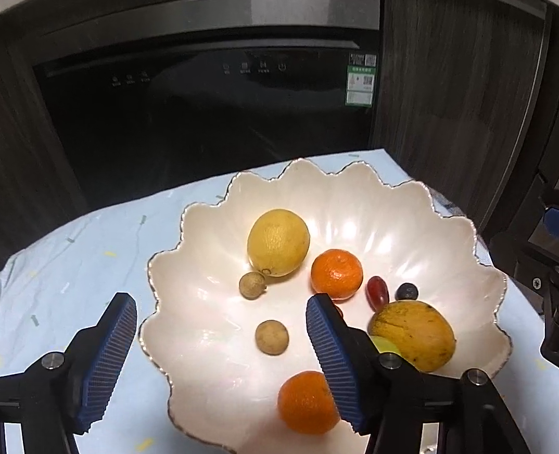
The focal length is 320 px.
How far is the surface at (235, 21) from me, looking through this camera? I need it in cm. 37.0 cm
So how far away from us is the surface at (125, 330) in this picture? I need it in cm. 9.5 cm
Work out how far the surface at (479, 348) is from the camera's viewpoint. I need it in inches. 7.8 in
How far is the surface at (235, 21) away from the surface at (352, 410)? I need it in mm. 448 mm
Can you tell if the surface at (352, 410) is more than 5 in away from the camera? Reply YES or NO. NO
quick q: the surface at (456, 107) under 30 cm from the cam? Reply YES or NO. NO
